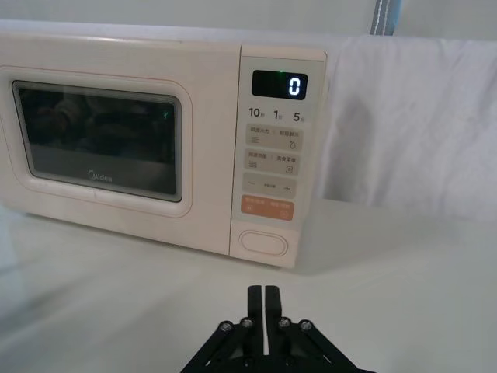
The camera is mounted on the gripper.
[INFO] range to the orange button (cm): 34
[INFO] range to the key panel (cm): 32
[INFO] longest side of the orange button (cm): 6
